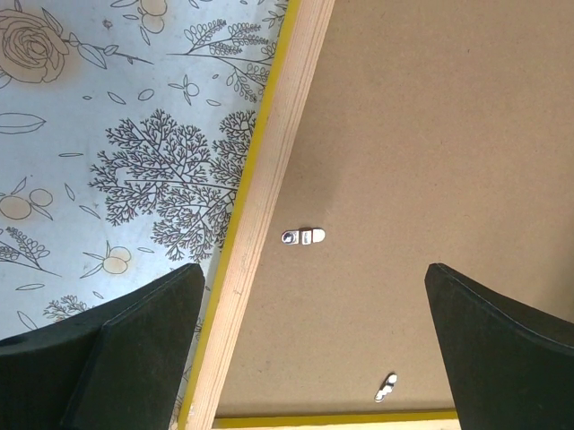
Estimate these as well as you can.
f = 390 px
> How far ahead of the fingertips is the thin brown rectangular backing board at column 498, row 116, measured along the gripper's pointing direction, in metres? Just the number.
0.117
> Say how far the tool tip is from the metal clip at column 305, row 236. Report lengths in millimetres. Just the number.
65
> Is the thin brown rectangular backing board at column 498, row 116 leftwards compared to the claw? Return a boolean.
False
